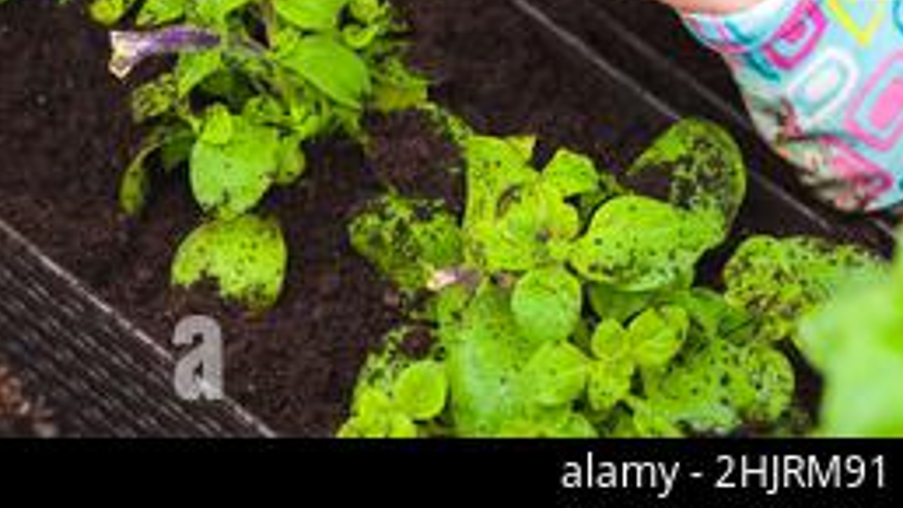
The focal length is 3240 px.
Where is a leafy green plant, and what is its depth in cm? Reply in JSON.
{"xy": [589, 299], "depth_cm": 112.7}
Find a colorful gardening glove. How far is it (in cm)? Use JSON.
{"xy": [880, 57], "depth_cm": 112.4}
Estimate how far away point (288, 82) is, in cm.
117.3
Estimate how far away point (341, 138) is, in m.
1.213
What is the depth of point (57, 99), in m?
1.243
